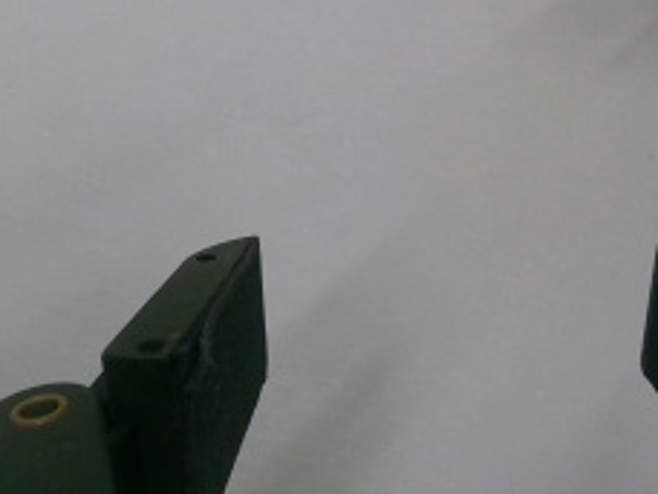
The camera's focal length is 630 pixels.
Q: Say the depth of point (238, 394). Roughly is fine. Write numbers in words.
A: Nine centimetres.
Q: Say the depth of point (243, 327). Roughly is fine. Write numbers in words.
A: Nine centimetres.
Q: Say the depth of point (165, 359). Roughly is fine. Write numbers in words.
A: Seven centimetres.
Q: Say the depth of point (466, 313). Roughly is fine. Write numbers in words.
A: Eighteen centimetres.
Q: Say the depth of point (494, 183). Roughly is fine. Write numbers in words.
A: Twenty-one centimetres.
Q: Say the depth of point (70, 431). Roughly is fine. Write numbers in words.
A: Seven centimetres.
Q: What's the distance between point (466, 313) and point (246, 255)? Roughly is fine. Write numbers in words.
A: Ten centimetres.
Q: Compute the norm of the vector from point (494, 183) to point (165, 359). Roughly is fine. Write numbers in words.
A: Sixteen centimetres.
